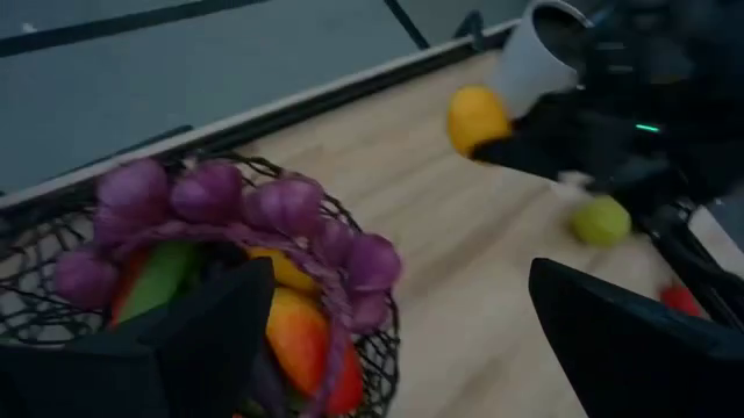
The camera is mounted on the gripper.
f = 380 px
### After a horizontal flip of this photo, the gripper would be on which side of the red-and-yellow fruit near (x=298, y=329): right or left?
left

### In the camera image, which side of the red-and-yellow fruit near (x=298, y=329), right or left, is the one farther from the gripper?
left

